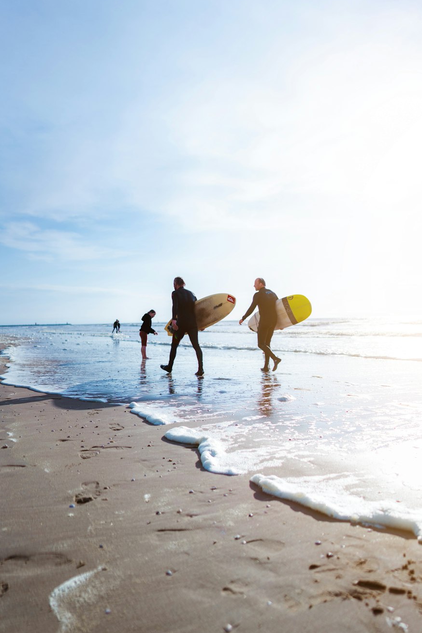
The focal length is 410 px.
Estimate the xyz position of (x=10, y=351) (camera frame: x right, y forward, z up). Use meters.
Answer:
(-8.85, 18.46, -1.56)

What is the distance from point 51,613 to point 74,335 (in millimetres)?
43166

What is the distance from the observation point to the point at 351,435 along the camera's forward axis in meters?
4.28

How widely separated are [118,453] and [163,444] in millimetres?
484

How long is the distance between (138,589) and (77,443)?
8.37 feet

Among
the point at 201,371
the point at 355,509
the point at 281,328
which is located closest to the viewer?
the point at 355,509

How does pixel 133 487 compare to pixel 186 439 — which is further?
pixel 186 439

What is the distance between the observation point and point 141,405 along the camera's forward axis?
6115 mm

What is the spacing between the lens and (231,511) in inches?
104

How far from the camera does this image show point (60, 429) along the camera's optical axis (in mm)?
4794

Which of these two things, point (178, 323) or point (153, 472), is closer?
point (153, 472)

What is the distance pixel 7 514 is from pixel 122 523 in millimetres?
754

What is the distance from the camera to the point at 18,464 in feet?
11.7

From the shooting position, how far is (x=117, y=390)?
7.57 m

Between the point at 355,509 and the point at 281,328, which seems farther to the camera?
the point at 281,328

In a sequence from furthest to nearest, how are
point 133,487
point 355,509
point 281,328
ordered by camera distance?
point 281,328 > point 133,487 > point 355,509

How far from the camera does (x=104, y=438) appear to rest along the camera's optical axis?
440 centimetres

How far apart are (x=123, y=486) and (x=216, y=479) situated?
69 centimetres

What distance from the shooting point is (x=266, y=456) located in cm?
367

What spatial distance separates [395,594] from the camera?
1788mm

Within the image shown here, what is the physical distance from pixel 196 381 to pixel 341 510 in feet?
20.6

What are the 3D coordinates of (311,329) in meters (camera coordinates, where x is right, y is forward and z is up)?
(8.81, 36.14, -1.19)

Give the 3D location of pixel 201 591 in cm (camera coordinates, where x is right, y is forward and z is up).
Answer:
(-4, 185, -121)
